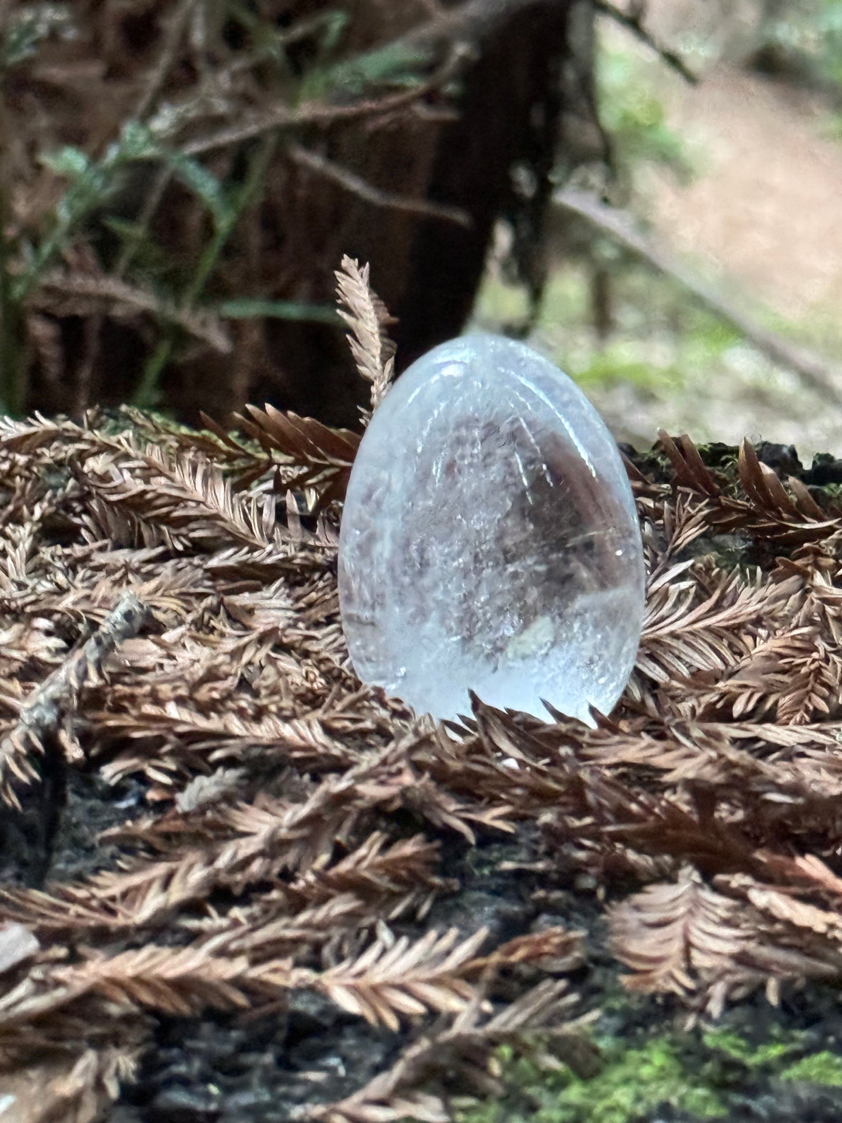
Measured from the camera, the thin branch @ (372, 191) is 18 inches away.
